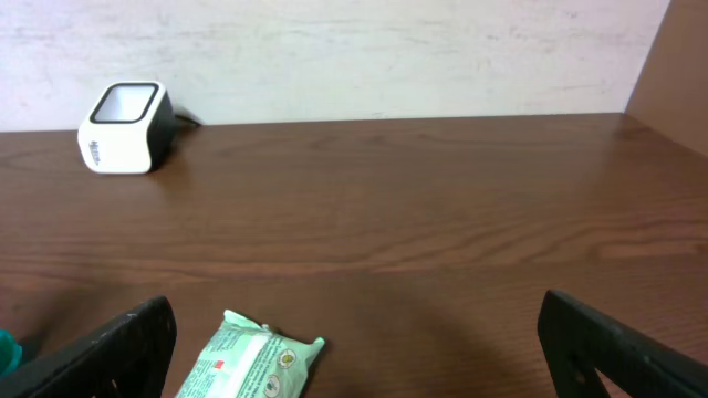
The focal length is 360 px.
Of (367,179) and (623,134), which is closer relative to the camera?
(367,179)

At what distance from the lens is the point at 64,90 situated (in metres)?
0.554

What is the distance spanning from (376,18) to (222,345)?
47.8cm

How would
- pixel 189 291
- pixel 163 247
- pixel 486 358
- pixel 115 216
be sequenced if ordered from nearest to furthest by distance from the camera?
pixel 486 358 < pixel 189 291 < pixel 163 247 < pixel 115 216

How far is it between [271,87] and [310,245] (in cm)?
32.2

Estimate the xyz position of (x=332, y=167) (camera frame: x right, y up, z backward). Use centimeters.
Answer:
(-2.5, 4.0, -48.3)

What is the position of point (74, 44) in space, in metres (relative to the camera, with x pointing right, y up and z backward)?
(-0.403, 0.223, -0.518)

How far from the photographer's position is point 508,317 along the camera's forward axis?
0.286 m

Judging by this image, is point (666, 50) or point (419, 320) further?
point (666, 50)

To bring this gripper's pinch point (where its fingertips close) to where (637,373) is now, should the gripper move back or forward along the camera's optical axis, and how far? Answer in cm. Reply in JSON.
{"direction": "back", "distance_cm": 3.2}

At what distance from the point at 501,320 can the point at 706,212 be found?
0.309 meters

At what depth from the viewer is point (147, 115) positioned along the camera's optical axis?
456 millimetres

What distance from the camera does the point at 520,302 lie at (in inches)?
11.73

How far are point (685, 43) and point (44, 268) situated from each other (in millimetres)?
849

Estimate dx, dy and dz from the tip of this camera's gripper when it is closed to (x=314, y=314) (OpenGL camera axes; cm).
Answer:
(-2.9, -6.0, -19.5)

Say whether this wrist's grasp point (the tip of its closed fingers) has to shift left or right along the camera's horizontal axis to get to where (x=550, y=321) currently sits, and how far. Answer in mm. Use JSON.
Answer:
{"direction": "right", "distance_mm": 50}

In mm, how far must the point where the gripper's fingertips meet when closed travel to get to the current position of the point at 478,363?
203

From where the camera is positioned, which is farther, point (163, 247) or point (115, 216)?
point (115, 216)

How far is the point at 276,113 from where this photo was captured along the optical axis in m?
0.597

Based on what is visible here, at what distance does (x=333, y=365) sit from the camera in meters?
0.254

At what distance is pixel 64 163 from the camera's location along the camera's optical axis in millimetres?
498

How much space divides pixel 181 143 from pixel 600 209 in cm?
56.7

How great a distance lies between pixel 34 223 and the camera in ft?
1.273

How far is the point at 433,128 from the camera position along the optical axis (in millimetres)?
582

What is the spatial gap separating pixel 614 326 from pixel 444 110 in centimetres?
57.6

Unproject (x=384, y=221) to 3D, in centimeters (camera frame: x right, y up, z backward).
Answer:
(3.6, -2.6, -38.8)

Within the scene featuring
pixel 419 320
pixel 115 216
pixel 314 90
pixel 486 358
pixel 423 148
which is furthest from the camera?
pixel 314 90
